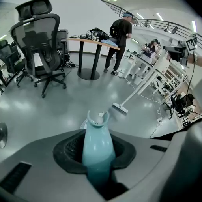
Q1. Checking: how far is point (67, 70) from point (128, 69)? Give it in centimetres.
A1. 184.8

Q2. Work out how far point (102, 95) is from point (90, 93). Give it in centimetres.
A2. 24.5

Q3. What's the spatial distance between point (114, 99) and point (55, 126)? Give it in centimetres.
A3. 109.0

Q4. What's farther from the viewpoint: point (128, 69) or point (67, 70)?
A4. point (128, 69)

